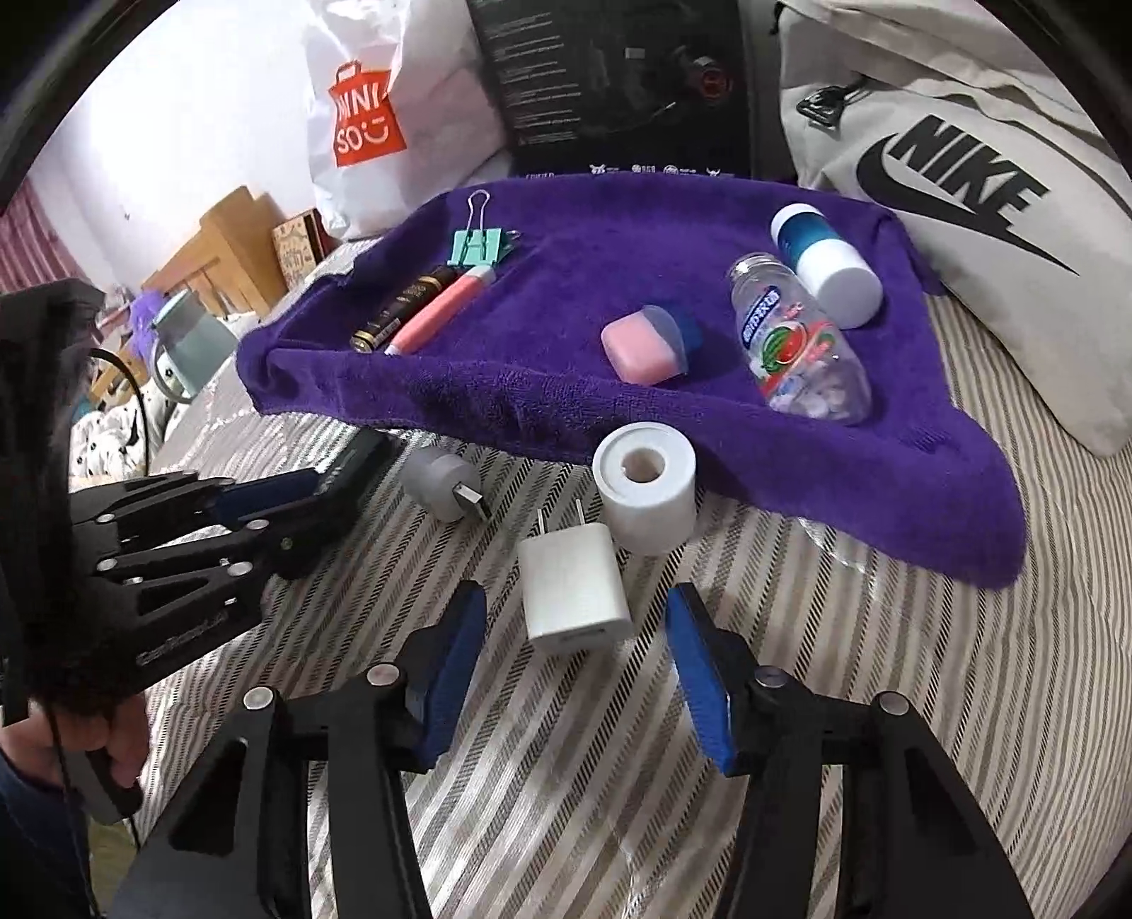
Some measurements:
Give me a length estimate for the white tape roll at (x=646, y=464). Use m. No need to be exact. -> 0.04 m.
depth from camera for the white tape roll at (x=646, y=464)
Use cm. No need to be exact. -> 12 cm.
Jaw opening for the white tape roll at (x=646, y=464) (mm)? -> 26 mm.
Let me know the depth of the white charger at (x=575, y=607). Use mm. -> 104 mm.
